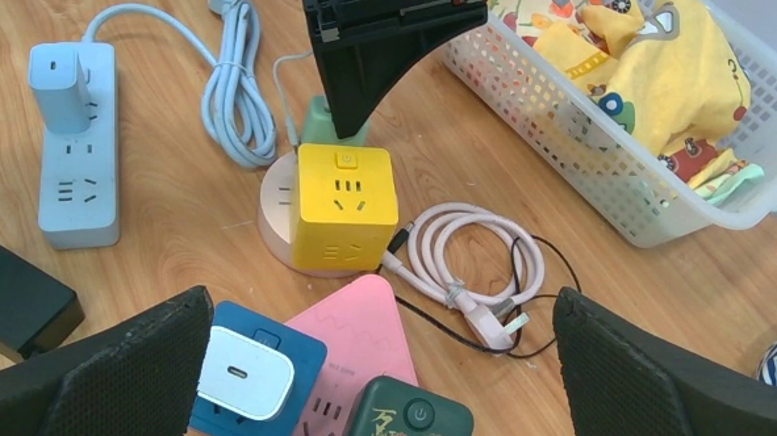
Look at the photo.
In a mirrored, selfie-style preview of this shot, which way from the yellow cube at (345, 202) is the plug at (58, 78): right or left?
right

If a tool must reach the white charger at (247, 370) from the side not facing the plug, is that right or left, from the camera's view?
right

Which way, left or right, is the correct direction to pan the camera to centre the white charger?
left

